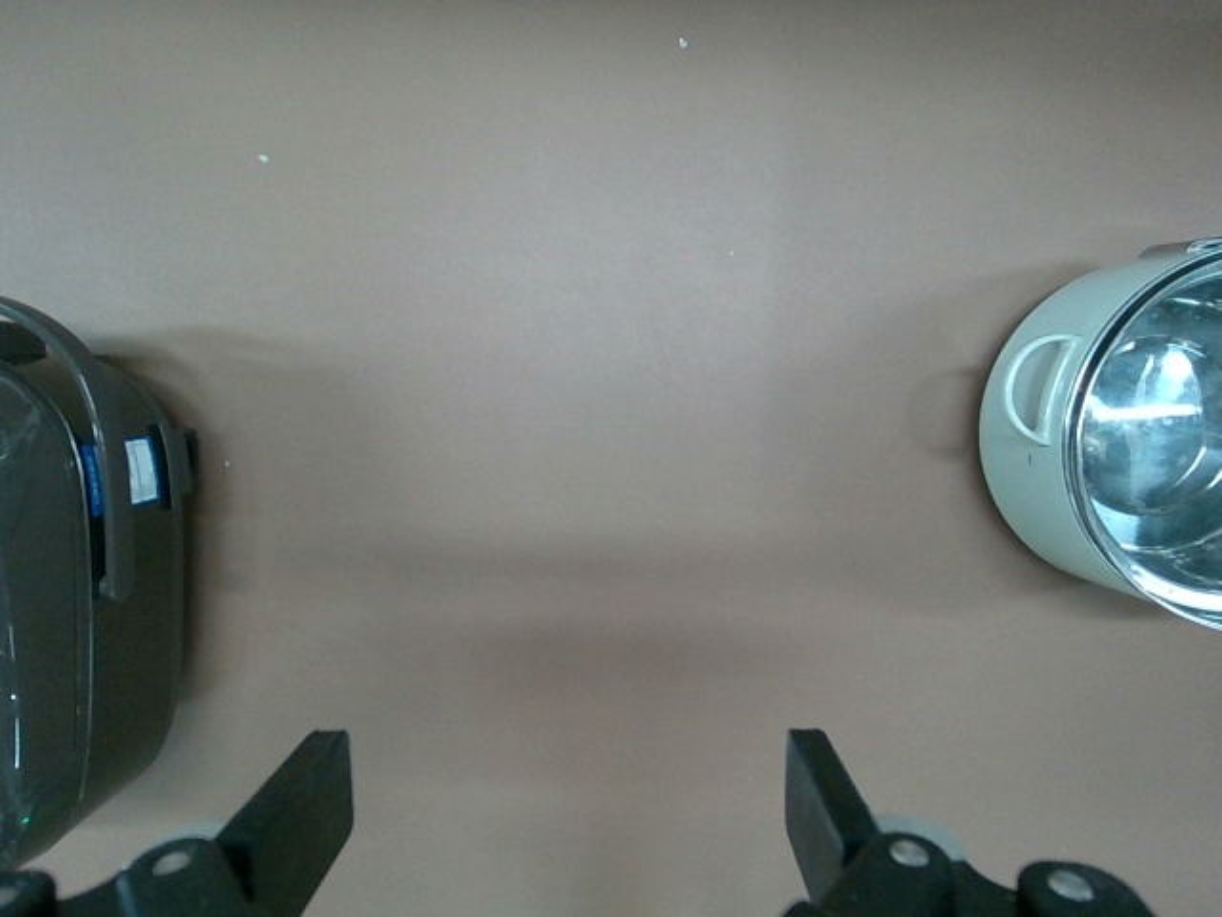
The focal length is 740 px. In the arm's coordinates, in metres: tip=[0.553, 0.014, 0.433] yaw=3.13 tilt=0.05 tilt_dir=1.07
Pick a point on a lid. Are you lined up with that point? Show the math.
Lid: pixel (44, 543)
Spot straight below the gripper: (617, 472)
Error right in the image: about -0.345 m
Error up in the image: about -0.017 m
Image right, in the arm's axes = (cos(yaw), sin(yaw)) = (cos(3.13), sin(3.13)) = (-1.000, 0.012)
Image up, in the arm's axes = (-sin(yaw), cos(yaw)) = (-0.012, -1.000)
Move = error right * image right + error up * image up = -0.345 * (-1.000, 0.012) + (-0.017) * (-0.012, -1.000) = (0.345, 0.013) m
Target = tip + move = (0.553, 0.014) + (0.345, 0.013) = (0.898, 0.027) m
Length of the move = sqrt(0.345^2 + 0.013^2) = 0.345 m
Lined up (within 0.02 m)? 0.345 >= 0.02, so no
